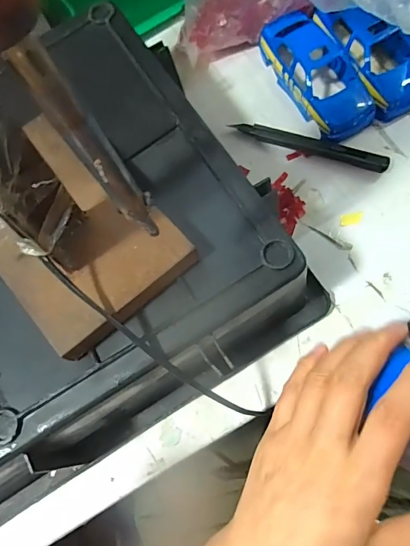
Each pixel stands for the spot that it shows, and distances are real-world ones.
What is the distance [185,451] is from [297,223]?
0.210 m

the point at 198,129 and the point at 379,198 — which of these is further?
the point at 379,198

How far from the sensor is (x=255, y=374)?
317mm

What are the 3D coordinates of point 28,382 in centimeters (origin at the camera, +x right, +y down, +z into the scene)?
(-10.7, 6.7, 25.0)

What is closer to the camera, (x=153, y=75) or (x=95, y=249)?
(x=95, y=249)

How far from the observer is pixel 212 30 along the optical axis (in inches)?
15.35

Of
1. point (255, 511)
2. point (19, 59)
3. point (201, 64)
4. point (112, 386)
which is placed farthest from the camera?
point (201, 64)

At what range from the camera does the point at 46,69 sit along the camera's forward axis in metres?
0.124

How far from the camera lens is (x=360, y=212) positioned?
346mm

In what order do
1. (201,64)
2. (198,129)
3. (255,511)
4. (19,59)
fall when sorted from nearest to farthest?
(19,59)
(255,511)
(198,129)
(201,64)

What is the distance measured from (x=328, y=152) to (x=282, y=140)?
1.69 inches

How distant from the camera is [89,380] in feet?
0.794

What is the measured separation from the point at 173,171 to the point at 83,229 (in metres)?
0.074

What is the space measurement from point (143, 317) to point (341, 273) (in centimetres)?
17.2

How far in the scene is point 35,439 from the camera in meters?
0.238

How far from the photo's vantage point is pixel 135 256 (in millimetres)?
247

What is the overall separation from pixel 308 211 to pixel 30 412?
0.856 feet

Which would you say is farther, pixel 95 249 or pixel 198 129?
pixel 198 129

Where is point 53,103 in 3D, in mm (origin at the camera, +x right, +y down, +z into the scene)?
(-46, -51, 131)

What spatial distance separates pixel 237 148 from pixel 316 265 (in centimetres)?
13.3

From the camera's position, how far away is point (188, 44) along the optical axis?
0.402 m

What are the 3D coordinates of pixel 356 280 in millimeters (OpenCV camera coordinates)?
(124, 6, 329)

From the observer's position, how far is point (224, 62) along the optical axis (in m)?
0.421
